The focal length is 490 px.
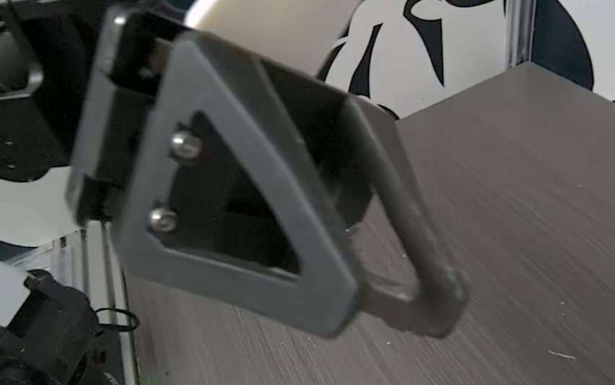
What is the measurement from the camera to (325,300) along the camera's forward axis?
0.342ft

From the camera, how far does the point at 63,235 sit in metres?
0.734

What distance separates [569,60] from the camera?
776 millimetres

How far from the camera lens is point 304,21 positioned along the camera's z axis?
0.151m

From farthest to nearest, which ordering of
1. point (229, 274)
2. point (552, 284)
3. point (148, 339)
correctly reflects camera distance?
point (148, 339) → point (552, 284) → point (229, 274)

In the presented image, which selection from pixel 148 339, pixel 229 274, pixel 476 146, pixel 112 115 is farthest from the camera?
pixel 476 146

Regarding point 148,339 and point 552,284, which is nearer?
point 552,284

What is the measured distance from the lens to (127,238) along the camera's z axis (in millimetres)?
139

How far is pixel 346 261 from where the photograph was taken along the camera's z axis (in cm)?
10.2

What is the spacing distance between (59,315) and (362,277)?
1.298 ft

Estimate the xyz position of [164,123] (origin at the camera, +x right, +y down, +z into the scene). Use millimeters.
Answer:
(-38, -17, 133)

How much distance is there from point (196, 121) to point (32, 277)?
376mm

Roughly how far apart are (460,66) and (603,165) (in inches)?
13.08

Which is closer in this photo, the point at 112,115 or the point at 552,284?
the point at 112,115

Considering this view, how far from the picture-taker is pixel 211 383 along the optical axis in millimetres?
483

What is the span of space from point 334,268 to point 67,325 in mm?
388

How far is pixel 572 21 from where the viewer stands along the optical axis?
745mm

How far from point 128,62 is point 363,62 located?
26.53 inches

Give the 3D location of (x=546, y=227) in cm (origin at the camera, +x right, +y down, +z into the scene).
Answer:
(27.2, 3.9, 53.8)

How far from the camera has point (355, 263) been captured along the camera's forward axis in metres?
0.102

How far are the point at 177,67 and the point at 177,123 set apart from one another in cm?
1.3

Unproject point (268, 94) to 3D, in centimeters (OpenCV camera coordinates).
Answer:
(-1.0, -2.4, 13.4)
